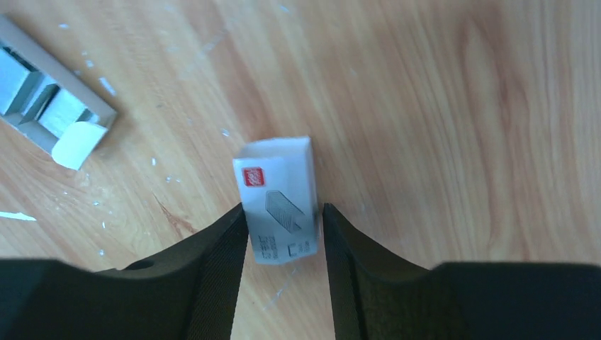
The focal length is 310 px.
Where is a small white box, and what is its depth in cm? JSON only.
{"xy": [274, 169], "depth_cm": 12.1}
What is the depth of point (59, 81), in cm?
12.1
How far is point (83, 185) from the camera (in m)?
0.156
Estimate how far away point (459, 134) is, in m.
0.130
